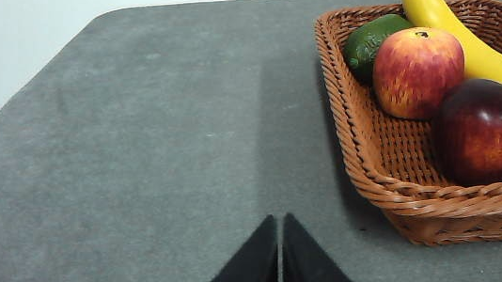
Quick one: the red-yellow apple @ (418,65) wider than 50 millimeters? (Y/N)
Y
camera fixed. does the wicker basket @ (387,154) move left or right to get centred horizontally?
left
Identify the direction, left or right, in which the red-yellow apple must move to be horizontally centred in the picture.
left
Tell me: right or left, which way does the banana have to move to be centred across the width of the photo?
left
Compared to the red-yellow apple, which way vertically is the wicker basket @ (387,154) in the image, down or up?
down
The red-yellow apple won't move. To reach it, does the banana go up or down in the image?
down
